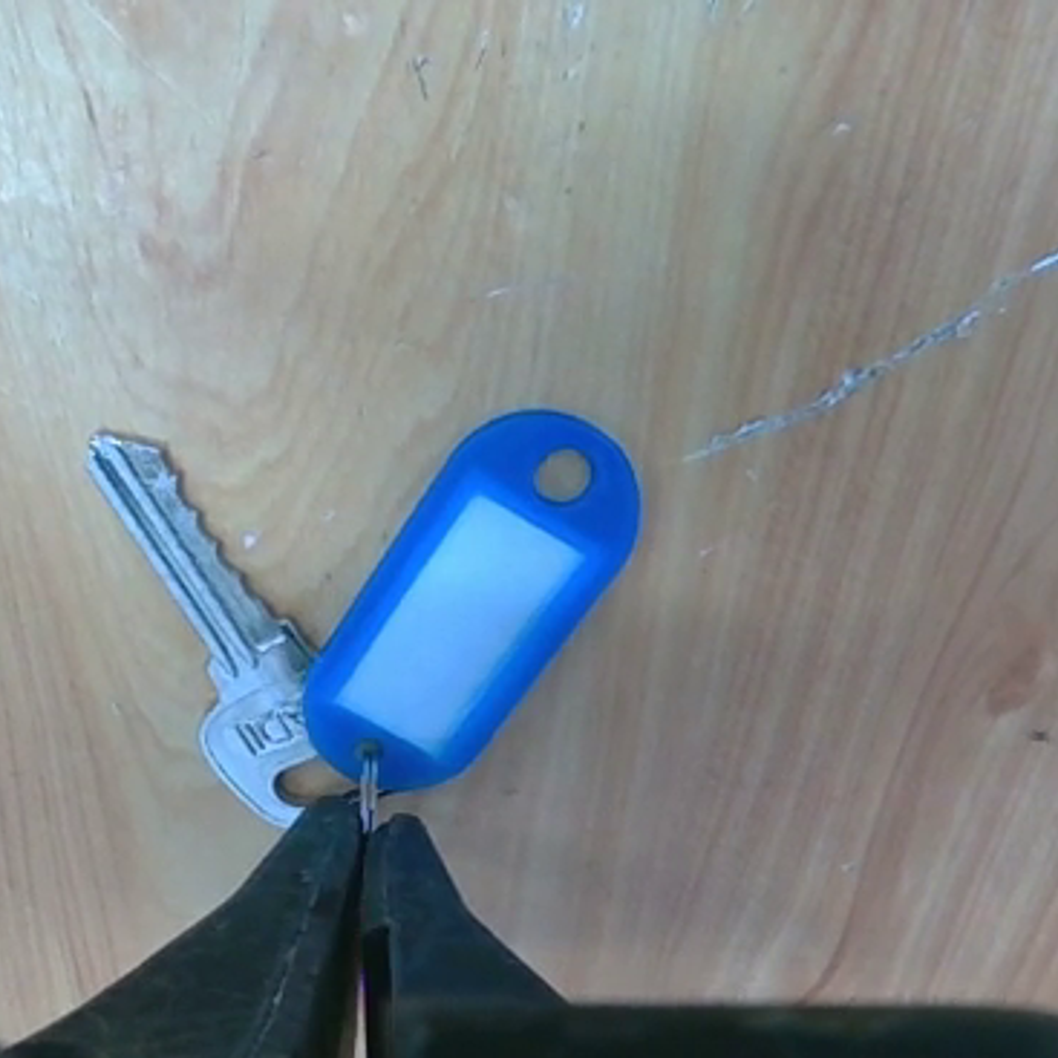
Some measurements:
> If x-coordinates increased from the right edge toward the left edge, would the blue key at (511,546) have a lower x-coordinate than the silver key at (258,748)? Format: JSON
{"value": "yes"}
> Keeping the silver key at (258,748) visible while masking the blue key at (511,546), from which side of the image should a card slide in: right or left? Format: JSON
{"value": "right"}
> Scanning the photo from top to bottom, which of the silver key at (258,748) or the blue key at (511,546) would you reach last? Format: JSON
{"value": "the silver key"}
